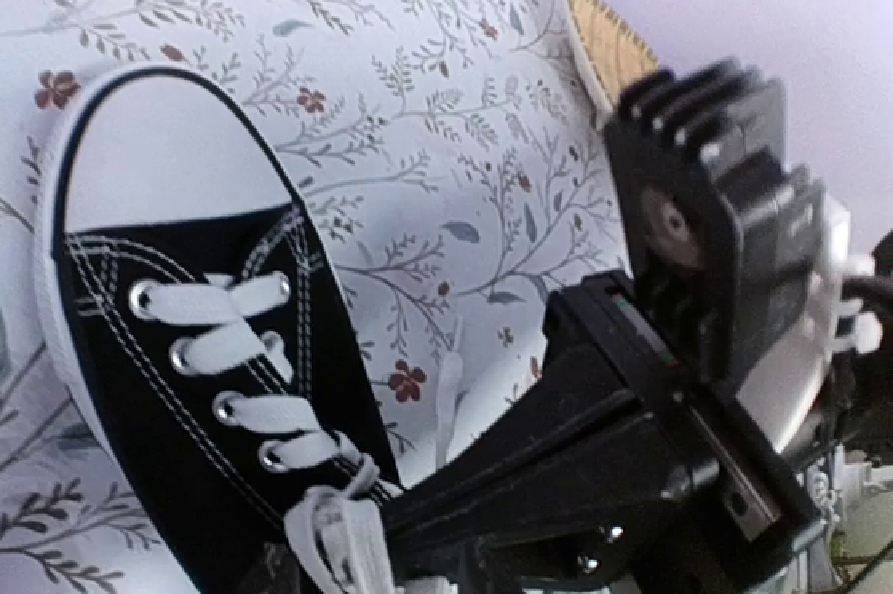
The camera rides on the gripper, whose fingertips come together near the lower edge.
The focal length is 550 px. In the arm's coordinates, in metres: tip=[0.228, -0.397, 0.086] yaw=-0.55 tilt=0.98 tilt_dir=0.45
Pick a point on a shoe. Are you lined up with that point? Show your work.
Shoe: pixel (198, 331)
Going straight down, the gripper lands at: (216, 526)
Error right in the picture: about -0.024 m
Error up in the picture: about 0.050 m
Picture right, in the arm's axes = (cos(yaw), sin(yaw)) = (cos(-0.55), sin(-0.55)) = (0.853, -0.523)
Picture up, in the arm's axes = (-sin(yaw), cos(yaw)) = (0.523, 0.853)
Move = error right * picture right + error up * picture up = -0.024 * (0.853, -0.523) + 0.050 * (0.523, 0.853) = (0.006, 0.055) m
Target = tip + move = (0.228, -0.397) + (0.006, 0.055) = (0.234, -0.342) m
Length of the move = sqrt(0.006^2 + 0.055^2) = 0.055 m
Lined up (within 0.02 m)? 0.055 >= 0.02, so no
